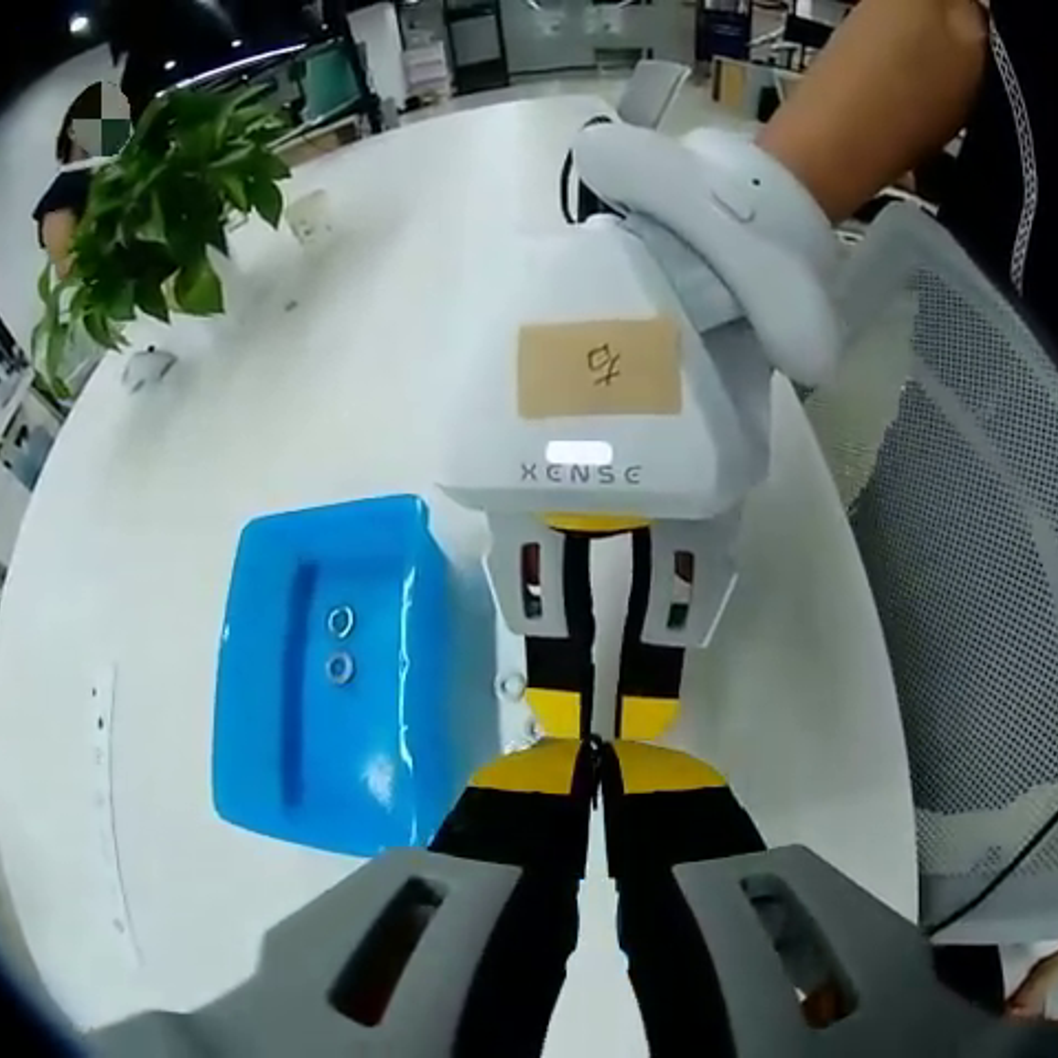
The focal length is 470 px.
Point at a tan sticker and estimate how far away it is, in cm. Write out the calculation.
Location: (607, 364)
Opposite edges: (519, 370), (678, 365)
Size in pixels = √((678 − 519)² + (370 − 365)²) = 159 px
Real size ≈ 2.5 cm
Depth = focal length × real size / size in pixels = 470 × 2.5 / 159 = 7.4 cm
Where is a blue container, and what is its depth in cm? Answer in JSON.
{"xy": [342, 754], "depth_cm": 20.0}
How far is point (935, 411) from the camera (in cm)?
23.2
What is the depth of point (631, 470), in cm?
7.0
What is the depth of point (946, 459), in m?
0.23
